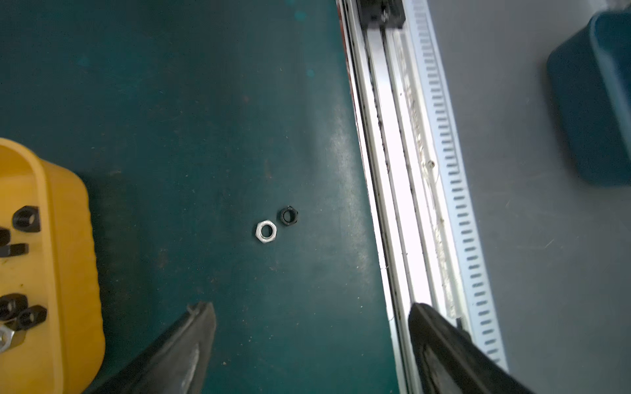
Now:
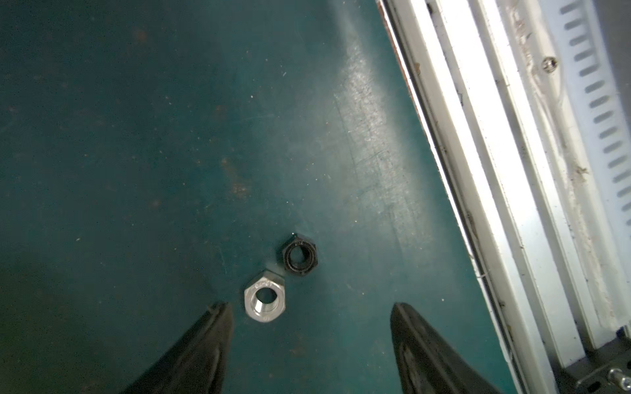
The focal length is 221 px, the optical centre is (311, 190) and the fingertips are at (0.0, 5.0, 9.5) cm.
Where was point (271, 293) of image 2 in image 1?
[270, 229]
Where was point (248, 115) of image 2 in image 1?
[283, 144]
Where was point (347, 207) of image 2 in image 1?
[318, 201]
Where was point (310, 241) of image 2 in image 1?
[296, 210]
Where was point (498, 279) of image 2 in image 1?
[393, 271]
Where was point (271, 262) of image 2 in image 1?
[273, 217]
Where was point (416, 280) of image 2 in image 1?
[345, 252]
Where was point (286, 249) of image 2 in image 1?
[283, 211]
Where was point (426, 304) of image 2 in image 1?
[348, 265]
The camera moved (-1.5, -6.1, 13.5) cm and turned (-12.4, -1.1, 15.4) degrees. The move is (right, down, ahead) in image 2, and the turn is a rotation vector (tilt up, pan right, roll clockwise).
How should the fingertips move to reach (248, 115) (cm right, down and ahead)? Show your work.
In image 1: (283, 144)
Lens distortion: small
Without the rotation = (283, 144) rotated by (12.4, 1.1, -15.4) degrees = (267, 101)
Shift in x = 267 - 248 = 19 px
Pixels from centre = 267 - 311 = -44 px
Depth = (focal length × move right - pixels from centre × move ahead) / shift = (221 × (-1.5) - (-44) × 13.5) / 19 = (-331.5 - (-594)) / 19 = 262.5 / 19 = 13.8 cm
Right of the camera ≈ -3.9 cm
Down from the camera ≈ -4.4 cm
Offset = (right, down, depth) - fingertips = (-3.9, -4.4, 13.8) - (0.0, 5.0, 9.5) = (-3.9, -9.4, 4.3) cm
Would closing now pinch that exact spot? no
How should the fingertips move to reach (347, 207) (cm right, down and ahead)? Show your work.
In image 1: (318, 201)
Lens distortion: small
Without the rotation = (318, 201) rotated by (12.4, 1.1, -15.4) degrees = (319, 151)
Shift in y = 151 - 207 = -56 px
Pixels from centre = 151 - 190 = -39 px
Depth = (focal length × move down - pixels from centre × move ahead) / shift = (221 × (-6.1) - (-39) × 13.5) / (-56) = (-1348.1 - (-526.5)) / (-56) = -821.6 / (-56) = 14.7 cm
Right of the camera = (x - centre x) × depth / focal length = (347 - 311) × 14.7 / 221 = 2.4 cm
Down from the camera = (y - centre y) × depth / focal length = (207 - 190) × 14.7 / 221 = 1.1 cm
Offset = (right, down, depth) - fingertips = (2.4, 1.1, 14.7) - (0.0, 5.0, 9.5) = (2.4, -3.9, 5.2) cm
Would closing now pinch that exact spot? no
